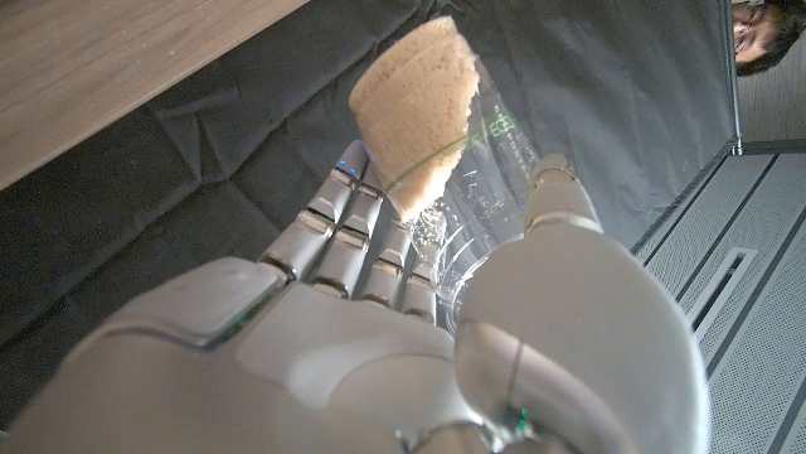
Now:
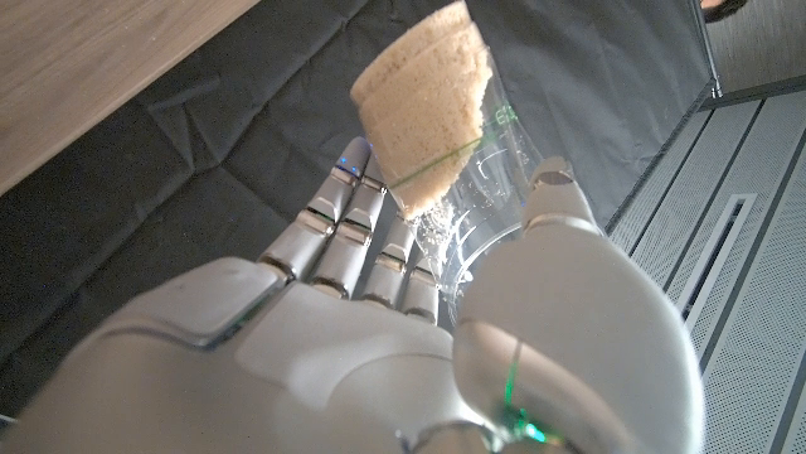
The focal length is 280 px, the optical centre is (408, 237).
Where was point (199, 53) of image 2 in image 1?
[219, 61]
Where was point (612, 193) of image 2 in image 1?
[621, 240]
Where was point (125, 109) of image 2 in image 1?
[133, 113]
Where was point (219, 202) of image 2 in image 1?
[224, 218]
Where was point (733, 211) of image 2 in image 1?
[733, 263]
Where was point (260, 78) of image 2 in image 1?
[280, 93]
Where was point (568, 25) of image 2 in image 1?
[602, 68]
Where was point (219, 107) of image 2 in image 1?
[234, 120]
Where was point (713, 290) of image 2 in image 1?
[703, 340]
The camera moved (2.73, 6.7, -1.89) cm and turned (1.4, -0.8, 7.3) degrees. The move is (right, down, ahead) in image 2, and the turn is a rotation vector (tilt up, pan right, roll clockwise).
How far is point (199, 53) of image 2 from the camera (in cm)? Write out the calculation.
Match in image 1: (219, 61)
Lens distortion: small, but non-square pixels can throw off triangulation
Depth by eye ~ 38.5 cm
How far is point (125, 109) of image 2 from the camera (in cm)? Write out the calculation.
Match in image 1: (133, 113)
Lens distortion: small, but non-square pixels can throw off triangulation
Depth by eye ~ 36.4 cm
